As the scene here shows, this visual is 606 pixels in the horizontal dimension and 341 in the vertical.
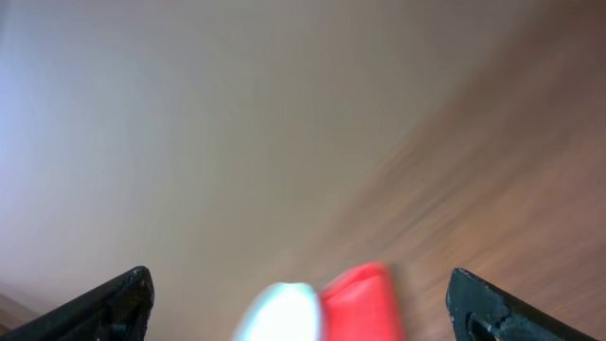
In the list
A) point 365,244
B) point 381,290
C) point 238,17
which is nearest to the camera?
point 381,290

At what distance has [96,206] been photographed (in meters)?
0.71

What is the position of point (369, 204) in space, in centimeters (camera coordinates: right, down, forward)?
(12.2, 6.1, 53.9)

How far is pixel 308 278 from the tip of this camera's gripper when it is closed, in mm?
497

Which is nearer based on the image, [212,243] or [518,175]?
[518,175]

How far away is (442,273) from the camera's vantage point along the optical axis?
0.31m

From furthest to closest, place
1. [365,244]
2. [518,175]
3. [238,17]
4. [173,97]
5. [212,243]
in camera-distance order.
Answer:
1. [212,243]
2. [173,97]
3. [238,17]
4. [365,244]
5. [518,175]

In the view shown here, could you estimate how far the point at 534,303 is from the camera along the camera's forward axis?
22.5 cm

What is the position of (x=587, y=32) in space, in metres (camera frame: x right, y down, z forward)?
(0.330, -0.157, 0.351)

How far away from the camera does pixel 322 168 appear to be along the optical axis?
0.63m

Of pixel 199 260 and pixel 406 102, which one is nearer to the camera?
pixel 406 102

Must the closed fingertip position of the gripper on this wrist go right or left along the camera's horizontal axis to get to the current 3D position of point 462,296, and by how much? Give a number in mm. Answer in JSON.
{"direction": "right", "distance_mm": 46}

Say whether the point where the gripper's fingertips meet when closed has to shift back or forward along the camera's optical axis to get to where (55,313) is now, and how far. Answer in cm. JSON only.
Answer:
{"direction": "back", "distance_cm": 3.1}

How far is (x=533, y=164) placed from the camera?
30.1 centimetres

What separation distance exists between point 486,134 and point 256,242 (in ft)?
1.72

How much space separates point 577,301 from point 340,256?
335 millimetres

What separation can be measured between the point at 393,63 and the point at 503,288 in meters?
0.41

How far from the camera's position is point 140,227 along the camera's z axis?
72.5cm

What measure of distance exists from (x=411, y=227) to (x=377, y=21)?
34.6 cm

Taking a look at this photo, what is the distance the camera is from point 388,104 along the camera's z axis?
1.879 ft

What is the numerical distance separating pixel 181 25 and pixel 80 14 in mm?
175

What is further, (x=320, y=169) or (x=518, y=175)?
(x=320, y=169)

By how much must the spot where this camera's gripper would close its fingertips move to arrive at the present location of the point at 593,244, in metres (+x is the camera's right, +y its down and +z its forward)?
(0.209, 0.019, 0.122)

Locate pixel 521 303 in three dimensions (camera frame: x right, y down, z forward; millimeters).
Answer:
(51, 31, 70)

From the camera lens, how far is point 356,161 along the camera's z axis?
24.54 inches

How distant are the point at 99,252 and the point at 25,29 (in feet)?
1.67

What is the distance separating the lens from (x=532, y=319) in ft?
0.20
